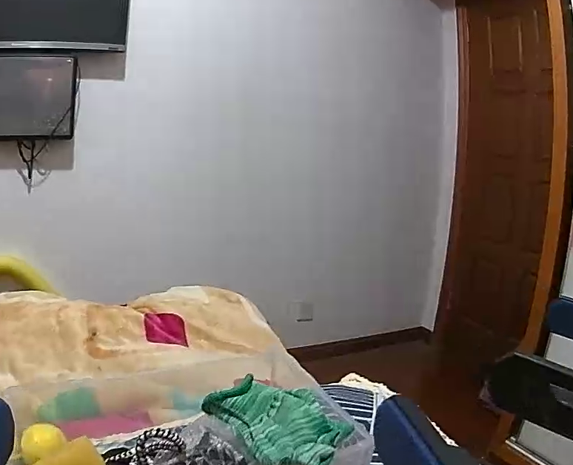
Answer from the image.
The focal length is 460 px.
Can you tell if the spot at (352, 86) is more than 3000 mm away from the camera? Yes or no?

no

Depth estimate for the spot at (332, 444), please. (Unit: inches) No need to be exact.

Approximately 11 in.

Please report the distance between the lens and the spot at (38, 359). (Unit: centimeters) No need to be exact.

Close to 67 cm.

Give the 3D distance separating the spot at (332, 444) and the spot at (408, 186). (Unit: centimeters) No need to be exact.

Straight line: 216 cm.

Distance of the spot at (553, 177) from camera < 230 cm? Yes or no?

yes

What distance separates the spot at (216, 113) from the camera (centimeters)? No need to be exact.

Approximately 170 cm.

